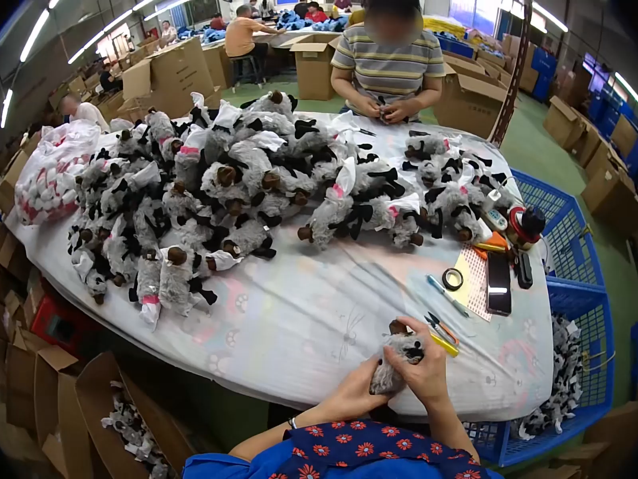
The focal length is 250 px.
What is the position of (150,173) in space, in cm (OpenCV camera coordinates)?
(-48.8, -19.4, 56.9)

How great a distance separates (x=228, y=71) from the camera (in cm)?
286.2

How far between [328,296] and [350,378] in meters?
0.205

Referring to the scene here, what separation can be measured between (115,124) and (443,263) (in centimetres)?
271.7

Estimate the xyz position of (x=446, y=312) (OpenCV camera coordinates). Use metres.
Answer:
(0.282, 0.158, 0.472)

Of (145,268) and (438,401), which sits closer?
(438,401)

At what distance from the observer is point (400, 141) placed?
2.638 feet

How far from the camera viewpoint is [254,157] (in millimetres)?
501

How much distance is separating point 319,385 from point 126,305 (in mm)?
525

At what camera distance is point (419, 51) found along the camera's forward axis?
0.698 meters

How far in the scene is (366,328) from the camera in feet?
1.519

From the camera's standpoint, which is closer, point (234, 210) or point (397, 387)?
point (397, 387)

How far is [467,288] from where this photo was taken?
50.3cm

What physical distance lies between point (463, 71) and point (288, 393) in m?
2.965

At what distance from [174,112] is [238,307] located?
139.8cm

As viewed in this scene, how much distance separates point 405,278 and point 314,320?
22.4 centimetres

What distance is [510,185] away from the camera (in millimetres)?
667

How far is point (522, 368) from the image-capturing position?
0.370 m

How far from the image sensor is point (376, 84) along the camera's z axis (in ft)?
2.709

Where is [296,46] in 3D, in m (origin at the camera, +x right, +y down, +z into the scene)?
(-0.224, -2.001, 1.946)
